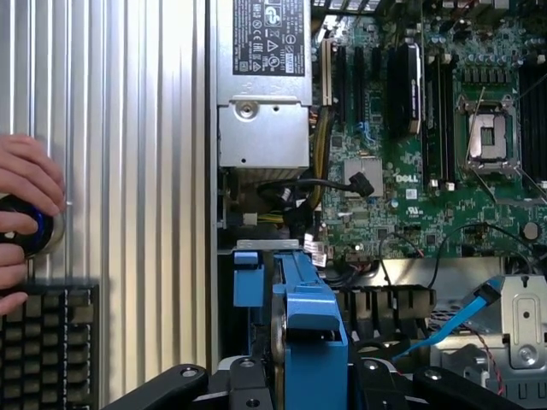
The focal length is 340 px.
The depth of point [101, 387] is 14.9 inches.
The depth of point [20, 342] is 13.6 inches.
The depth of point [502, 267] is 16.4 inches.
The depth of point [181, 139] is 15.8 inches.
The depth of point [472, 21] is 15.8 inches.
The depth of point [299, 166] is 9.3 inches.
